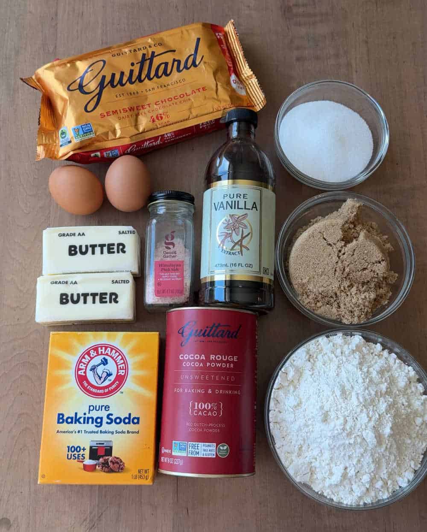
max dimension of the red canister at pixel 209,393: 128 millimeters.
the glass bowl at pixel 369,214 camera distance: 538 millimeters.
true width of the baking soda box at pixel 100,409: 88 millimeters.
the bottle of vanilla extract length: 158 millimeters.
